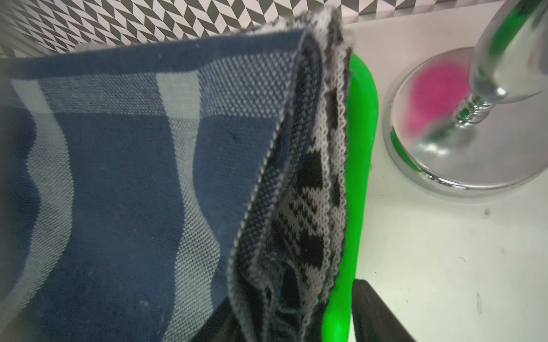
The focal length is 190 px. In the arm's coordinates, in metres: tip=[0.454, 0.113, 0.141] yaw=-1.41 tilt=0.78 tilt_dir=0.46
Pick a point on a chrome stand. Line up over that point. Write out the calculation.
Chrome stand: pixel (463, 141)
Going straight down, the gripper lands at: (315, 255)
Offset right in the picture ≈ 0.151 m
Offset up in the picture ≈ 0.106 m
Picture right, in the arm's axes = (cos(yaw), sin(yaw)) = (cos(-1.41), sin(-1.41)) = (0.160, -0.987)
Picture up, in the arm's axes = (-sin(yaw), cos(yaw)) = (0.987, 0.160)
Move = offset right × picture right + offset up × picture up = 0.151 × (0.160, -0.987) + 0.106 × (0.987, 0.160) = (0.129, -0.132) m
New position = tip + move = (0.454, 0.113) + (0.129, -0.132) = (0.583, -0.019) m
Distance to move = √(0.129² + (-0.132)²) = 0.185 m
Lined up before moving (within 0.02 m)? 0.185 ≥ 0.02, so no
